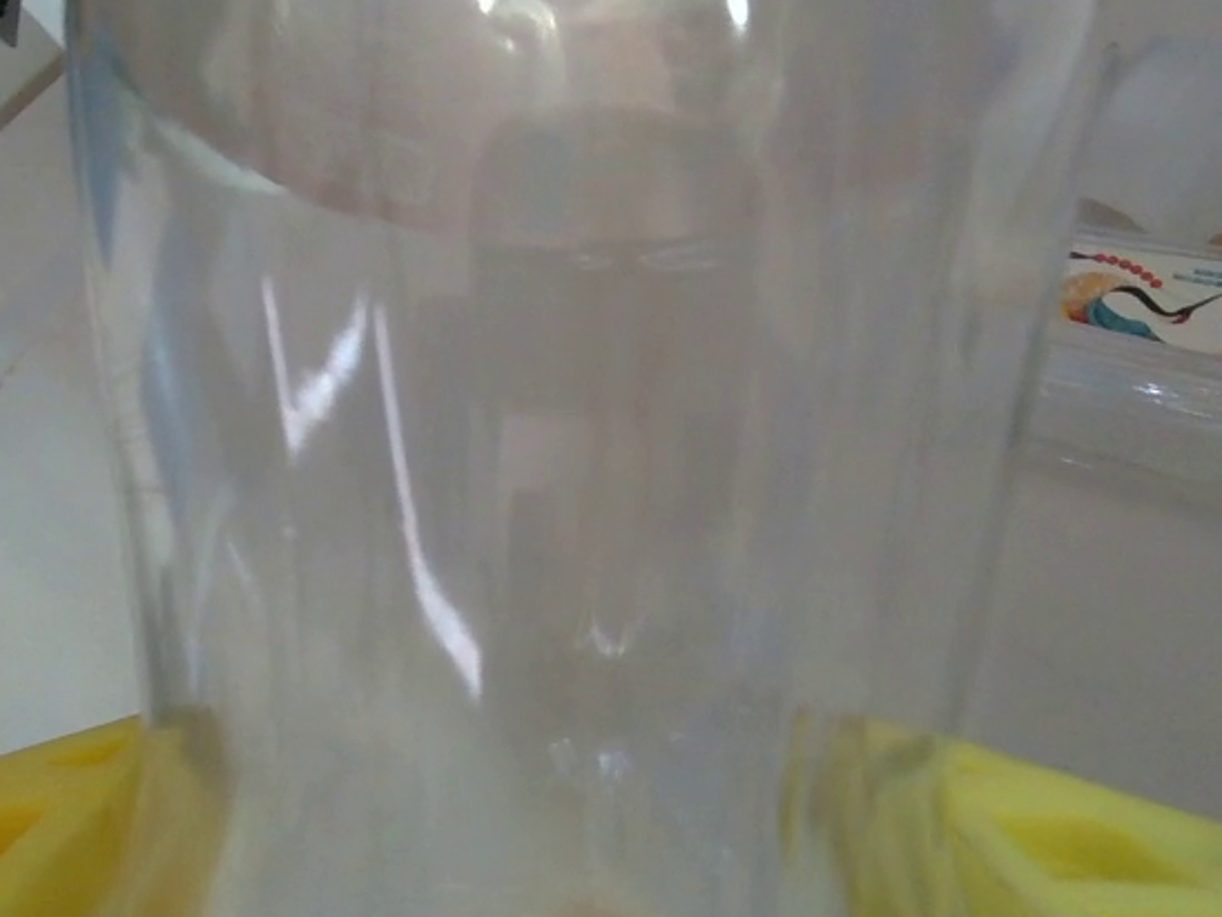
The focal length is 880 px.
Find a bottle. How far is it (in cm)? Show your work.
Location: (569, 280)
Opposite edges: (114, 448), (1009, 448)
Size in pixels = 1009 - 114 = 895 px
Physical size ≈ 35.8 cm
Depth = focal length * physical size / size in pixels = 880 * 35.8 / 895 = 35.2 cm
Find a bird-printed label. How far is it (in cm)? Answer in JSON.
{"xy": [1124, 291], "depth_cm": 23.4}
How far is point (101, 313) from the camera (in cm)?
44.6
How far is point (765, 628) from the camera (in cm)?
27.4
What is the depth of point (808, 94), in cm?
37.6
